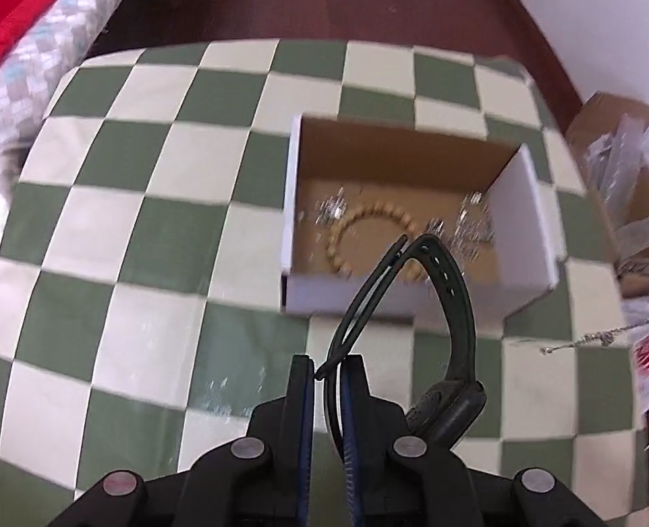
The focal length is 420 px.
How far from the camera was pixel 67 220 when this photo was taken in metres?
0.304

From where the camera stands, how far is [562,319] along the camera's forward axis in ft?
1.030

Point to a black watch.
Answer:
(446, 340)

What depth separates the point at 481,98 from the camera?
408 mm

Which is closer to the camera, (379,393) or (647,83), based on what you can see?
(379,393)

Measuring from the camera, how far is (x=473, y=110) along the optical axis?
39.9cm

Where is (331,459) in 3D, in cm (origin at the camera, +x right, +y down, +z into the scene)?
(0.5, 13.2, 25.7)

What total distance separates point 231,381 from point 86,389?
0.364ft

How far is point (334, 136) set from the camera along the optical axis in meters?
0.295

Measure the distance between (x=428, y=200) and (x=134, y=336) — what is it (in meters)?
0.259

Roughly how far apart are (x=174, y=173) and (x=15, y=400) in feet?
0.761

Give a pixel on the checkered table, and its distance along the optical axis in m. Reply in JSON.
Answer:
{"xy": [159, 232], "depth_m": 0.308}

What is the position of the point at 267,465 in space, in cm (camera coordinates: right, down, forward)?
(-1.1, 3.9, 7.3)

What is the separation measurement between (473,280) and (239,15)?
1.169 m

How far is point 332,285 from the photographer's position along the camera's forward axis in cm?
24.3

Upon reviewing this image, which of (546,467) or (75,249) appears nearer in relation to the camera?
(546,467)

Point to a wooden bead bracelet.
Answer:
(360, 240)

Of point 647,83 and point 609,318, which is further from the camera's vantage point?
point 647,83

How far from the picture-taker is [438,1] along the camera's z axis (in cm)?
125.7

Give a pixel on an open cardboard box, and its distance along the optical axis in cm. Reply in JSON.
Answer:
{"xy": [407, 178], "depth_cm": 33.7}

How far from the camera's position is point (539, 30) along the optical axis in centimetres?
114.5
